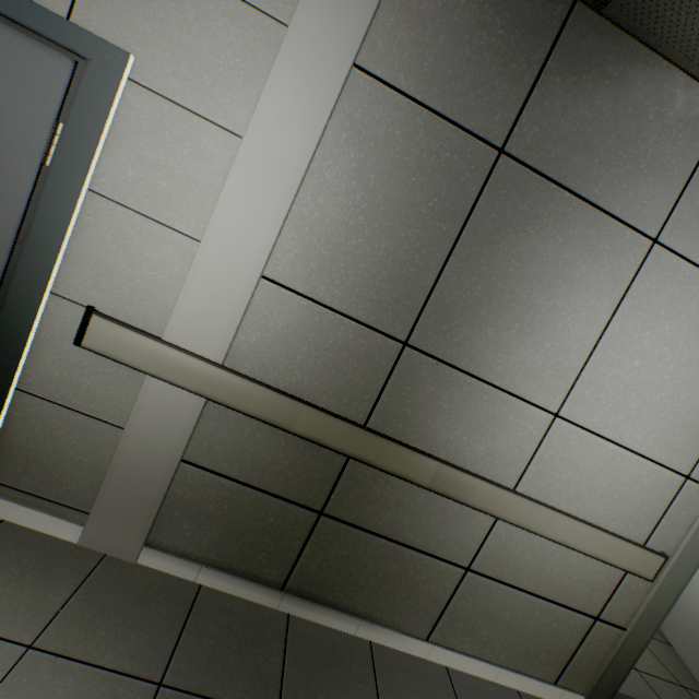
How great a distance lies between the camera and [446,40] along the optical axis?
60.6 inches

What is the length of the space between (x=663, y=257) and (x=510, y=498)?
57.7 inches

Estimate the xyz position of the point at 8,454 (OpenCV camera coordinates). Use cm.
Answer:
(-164, 51, 168)

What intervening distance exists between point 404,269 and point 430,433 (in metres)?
0.85

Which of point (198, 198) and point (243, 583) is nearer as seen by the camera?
point (198, 198)

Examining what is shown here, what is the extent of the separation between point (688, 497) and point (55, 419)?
3426 millimetres

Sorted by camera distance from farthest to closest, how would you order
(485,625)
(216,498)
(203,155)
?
(485,625) > (216,498) > (203,155)

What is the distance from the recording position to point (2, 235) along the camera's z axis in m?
1.50

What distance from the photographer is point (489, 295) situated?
1739mm

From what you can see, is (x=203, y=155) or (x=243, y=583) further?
(x=243, y=583)

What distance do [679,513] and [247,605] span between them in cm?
251

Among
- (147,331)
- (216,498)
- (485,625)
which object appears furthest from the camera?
(485,625)

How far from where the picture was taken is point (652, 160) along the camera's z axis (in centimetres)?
169

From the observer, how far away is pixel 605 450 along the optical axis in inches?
76.0

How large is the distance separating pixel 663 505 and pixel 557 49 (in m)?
2.46

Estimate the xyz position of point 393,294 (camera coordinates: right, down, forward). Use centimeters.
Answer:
(22, -27, 170)

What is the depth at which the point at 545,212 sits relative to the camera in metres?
1.69

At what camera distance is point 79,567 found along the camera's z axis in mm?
1652

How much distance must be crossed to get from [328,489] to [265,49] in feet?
6.75

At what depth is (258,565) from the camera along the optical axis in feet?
6.17

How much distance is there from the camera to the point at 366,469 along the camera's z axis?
1839mm

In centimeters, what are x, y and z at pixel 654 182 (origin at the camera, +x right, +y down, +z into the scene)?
(150, -82, 171)

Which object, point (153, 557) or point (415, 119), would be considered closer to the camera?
point (415, 119)
